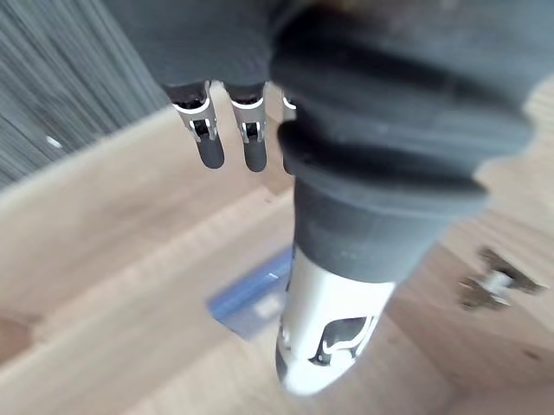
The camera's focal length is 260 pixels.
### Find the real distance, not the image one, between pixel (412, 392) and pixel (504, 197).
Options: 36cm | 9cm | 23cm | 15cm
36cm

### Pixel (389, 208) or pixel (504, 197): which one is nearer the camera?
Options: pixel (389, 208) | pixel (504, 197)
pixel (389, 208)

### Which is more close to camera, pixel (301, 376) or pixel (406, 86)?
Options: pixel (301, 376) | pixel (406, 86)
pixel (406, 86)

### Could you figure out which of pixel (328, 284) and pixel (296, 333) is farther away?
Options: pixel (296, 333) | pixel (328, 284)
pixel (296, 333)

